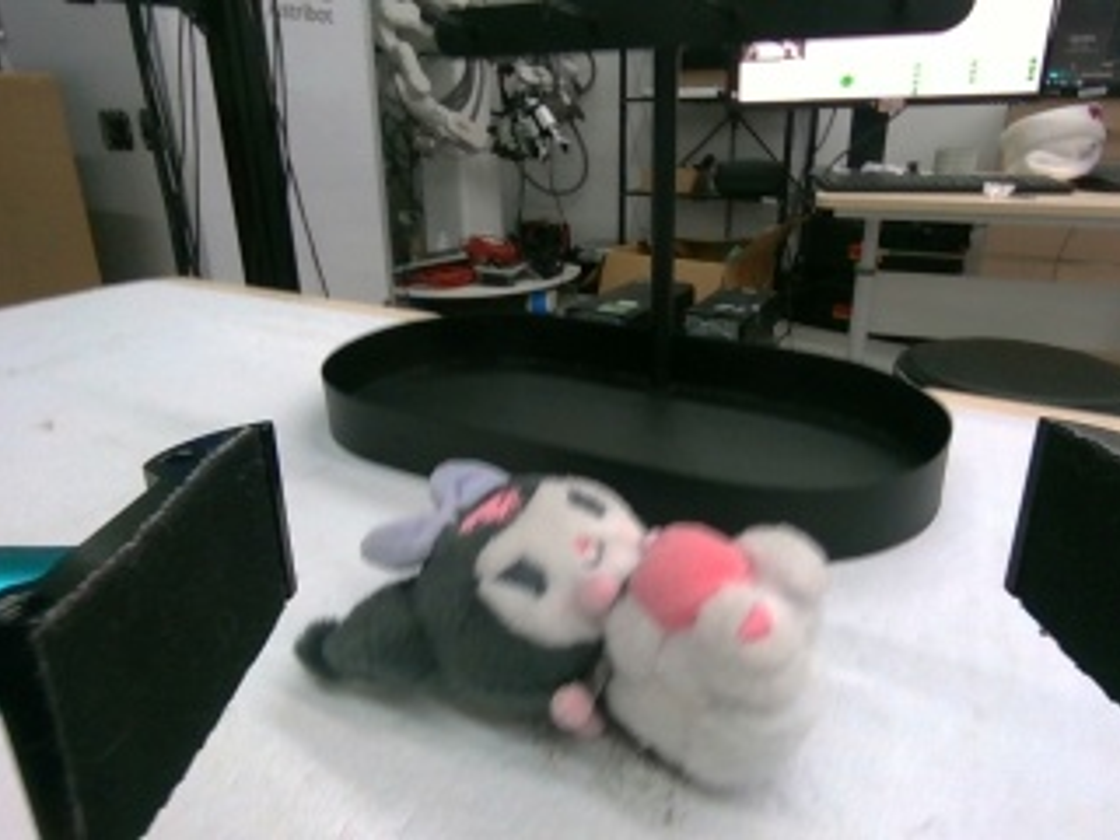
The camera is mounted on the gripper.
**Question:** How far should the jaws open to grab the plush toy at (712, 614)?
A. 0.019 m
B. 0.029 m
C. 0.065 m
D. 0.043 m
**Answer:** D.

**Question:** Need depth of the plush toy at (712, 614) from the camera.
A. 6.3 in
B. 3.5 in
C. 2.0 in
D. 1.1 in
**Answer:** A.

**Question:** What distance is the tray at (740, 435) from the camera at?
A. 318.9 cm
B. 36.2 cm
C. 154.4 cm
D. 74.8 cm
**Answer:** B.

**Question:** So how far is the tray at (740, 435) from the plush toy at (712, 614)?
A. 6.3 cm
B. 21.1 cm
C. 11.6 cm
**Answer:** B.

